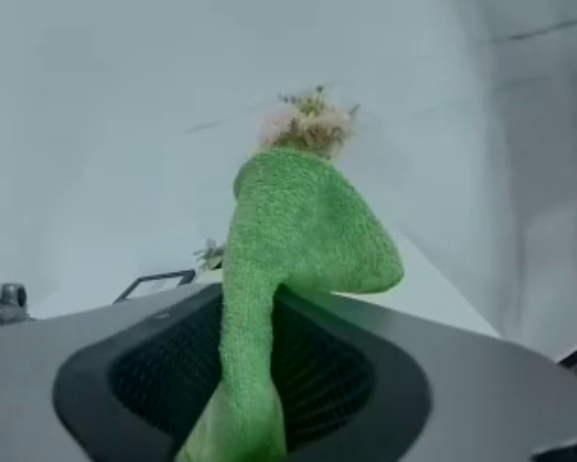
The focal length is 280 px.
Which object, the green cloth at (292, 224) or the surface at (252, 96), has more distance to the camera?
It's the surface at (252, 96).

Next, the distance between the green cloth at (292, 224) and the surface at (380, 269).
Somewhere around 4.3cm.

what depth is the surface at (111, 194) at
Roughly 59.0cm from the viewpoint.

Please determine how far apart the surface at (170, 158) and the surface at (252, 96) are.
I'd say 22.3cm.

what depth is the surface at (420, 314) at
Approximately 36.5cm.

